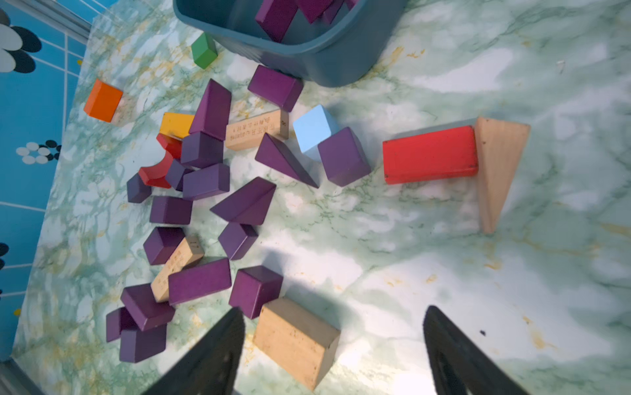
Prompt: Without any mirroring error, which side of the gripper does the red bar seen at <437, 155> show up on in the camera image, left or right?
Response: right

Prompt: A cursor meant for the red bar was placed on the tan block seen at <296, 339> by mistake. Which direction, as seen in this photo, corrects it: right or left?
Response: right

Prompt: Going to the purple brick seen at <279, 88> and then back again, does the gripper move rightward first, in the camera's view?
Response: no

